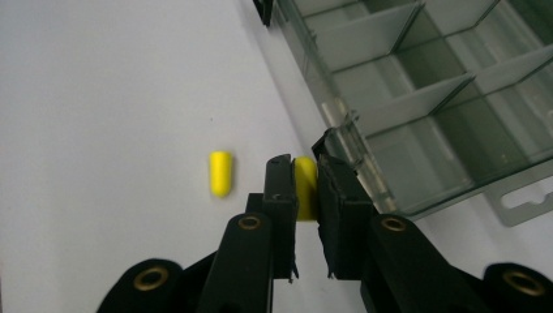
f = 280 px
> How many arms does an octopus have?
An octopus has eight arms.
> For this image, is the camera closer to the spot at pixel (82,175) or not, when compared with the spot at pixel (350,137)? Return a boolean.
false
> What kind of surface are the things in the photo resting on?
They are resting on a plain white surface.
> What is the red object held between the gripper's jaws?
It's yellow, not red; it looks like an earplug.
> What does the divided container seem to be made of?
It seems to be made of clear, greyish plastic.
> how about the spot at pixel (201,266), is it farther than 83 mm from the camera
Return a boolean.
false
> If you measured from the camera, how much farther would the open box seen at (419,110) be than the small yellow earplug seen at (303,187)?
approximately 67 mm
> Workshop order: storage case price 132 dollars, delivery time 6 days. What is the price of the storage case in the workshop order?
132 dollars
